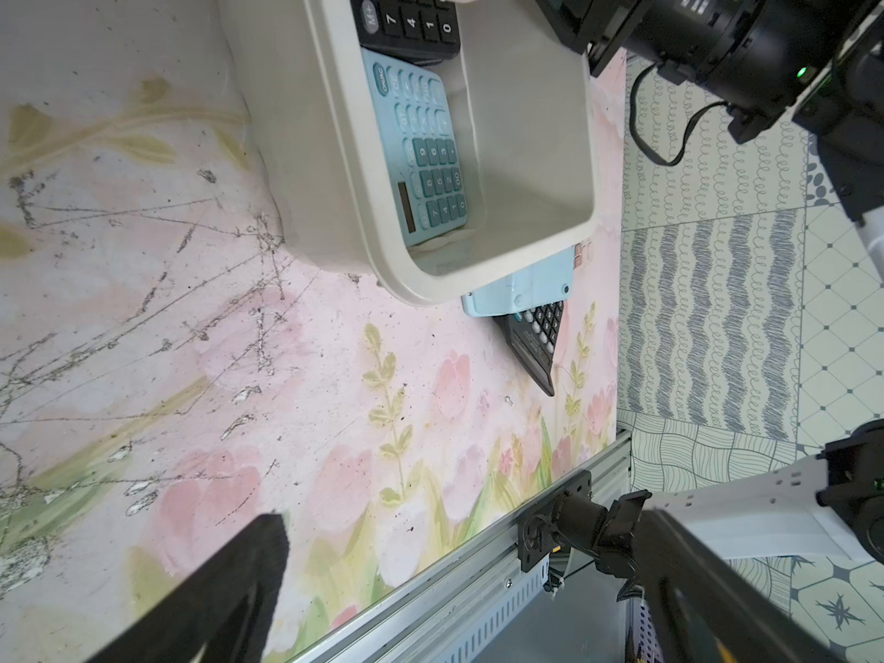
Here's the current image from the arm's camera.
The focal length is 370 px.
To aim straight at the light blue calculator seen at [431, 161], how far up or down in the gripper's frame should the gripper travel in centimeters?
The light blue calculator seen at [431, 161] is 6.2 cm up.
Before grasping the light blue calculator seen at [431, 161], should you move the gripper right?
nope
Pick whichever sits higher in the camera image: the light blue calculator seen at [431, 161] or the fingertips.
In the camera image, the light blue calculator seen at [431, 161] appears higher than the fingertips.
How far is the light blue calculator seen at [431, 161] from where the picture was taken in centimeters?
About 29.3 cm from the camera.
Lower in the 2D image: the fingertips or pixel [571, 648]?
In the 2D image, pixel [571, 648] appears lower than the fingertips.
